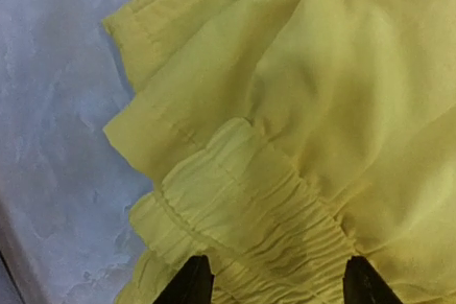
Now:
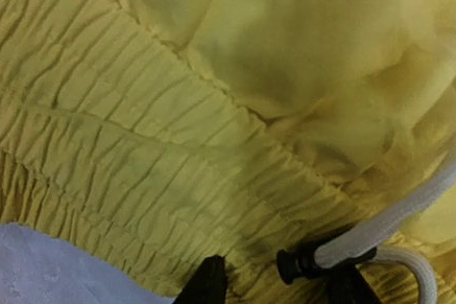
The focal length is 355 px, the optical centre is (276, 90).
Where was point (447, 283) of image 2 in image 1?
out of view
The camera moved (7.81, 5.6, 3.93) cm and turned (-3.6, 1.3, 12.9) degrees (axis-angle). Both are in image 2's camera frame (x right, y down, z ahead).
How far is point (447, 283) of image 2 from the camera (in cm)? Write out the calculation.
Same point in image 1: out of view, so can't triangulate
Depth: about 9.6 cm
